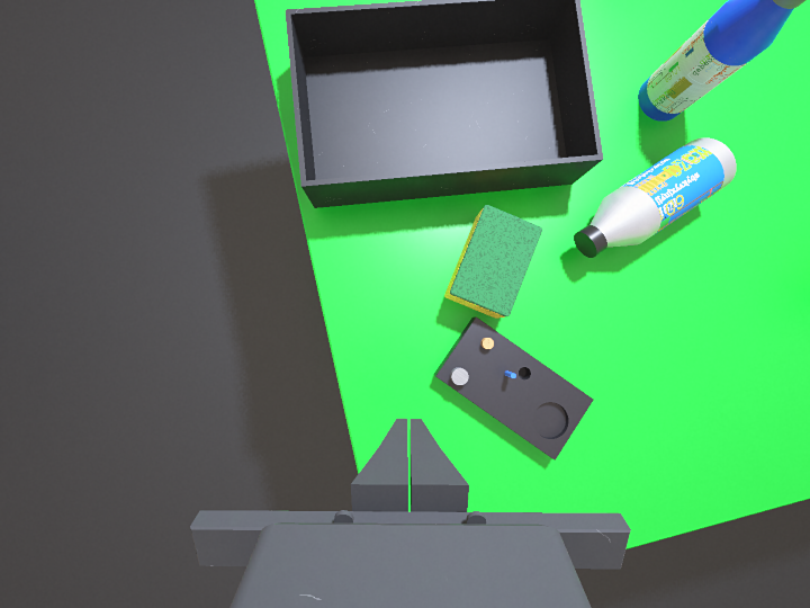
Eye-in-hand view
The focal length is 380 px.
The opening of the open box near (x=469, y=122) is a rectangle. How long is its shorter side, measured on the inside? 15.7 centimeters
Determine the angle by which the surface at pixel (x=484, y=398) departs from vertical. 90 degrees
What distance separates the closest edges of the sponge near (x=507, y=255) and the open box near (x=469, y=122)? 2.6 centimeters
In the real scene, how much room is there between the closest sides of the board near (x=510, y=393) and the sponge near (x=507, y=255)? 0.8 centimeters
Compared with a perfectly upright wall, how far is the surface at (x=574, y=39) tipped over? 0 degrees
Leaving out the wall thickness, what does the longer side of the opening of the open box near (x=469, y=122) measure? 26.8 centimeters
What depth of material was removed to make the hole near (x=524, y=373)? 1.4 centimeters
